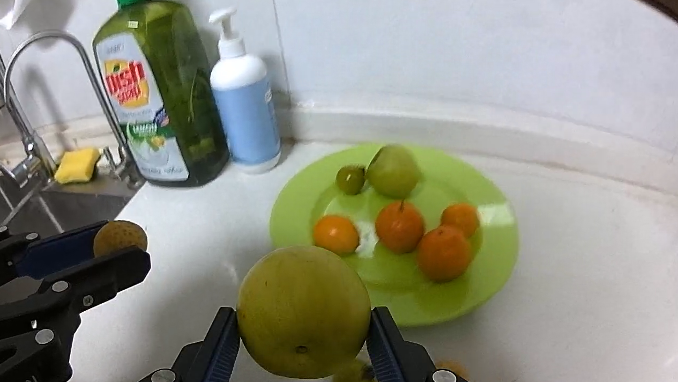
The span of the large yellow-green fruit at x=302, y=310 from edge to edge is 0.046m.
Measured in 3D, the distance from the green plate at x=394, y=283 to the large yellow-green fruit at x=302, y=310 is 0.162m.
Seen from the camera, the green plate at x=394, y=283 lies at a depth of 0.246m.
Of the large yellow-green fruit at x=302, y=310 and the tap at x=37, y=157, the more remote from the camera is the tap.
